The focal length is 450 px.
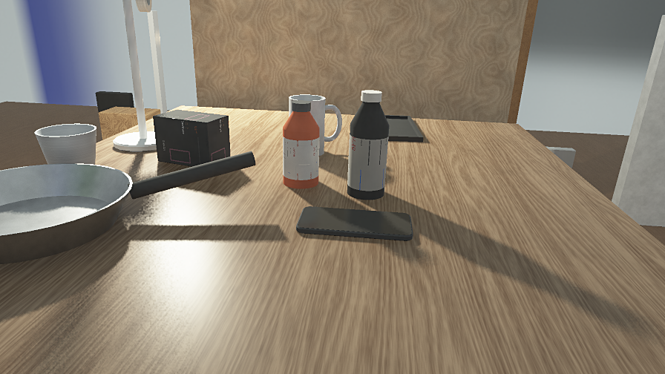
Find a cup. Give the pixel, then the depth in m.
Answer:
[68, 145], 0.701 m

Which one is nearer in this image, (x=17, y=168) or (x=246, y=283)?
(x=246, y=283)

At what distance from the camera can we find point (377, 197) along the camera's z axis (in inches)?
27.50

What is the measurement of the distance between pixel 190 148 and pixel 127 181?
19.1 cm

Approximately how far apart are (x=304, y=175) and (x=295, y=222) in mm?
128

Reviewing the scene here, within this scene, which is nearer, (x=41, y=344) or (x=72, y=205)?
(x=41, y=344)

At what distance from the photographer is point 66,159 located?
2.332 feet

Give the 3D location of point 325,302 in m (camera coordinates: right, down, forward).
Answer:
(-0.007, 0.114, 0.446)

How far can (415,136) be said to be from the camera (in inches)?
41.77

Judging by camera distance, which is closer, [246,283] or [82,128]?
[246,283]

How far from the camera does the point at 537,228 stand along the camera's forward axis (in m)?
0.620

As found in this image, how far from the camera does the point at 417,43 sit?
4.364ft

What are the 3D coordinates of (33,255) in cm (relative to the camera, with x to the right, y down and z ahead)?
(-32.9, 7.6, 49.9)

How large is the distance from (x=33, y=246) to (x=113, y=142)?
45.9cm

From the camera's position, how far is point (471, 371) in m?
0.365

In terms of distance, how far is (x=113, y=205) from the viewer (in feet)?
1.785

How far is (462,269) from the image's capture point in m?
0.512

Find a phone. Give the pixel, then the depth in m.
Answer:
[355,223], 0.596 m

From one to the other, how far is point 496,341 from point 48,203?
1.983ft

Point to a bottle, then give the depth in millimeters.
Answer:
[368, 149], 666 millimeters
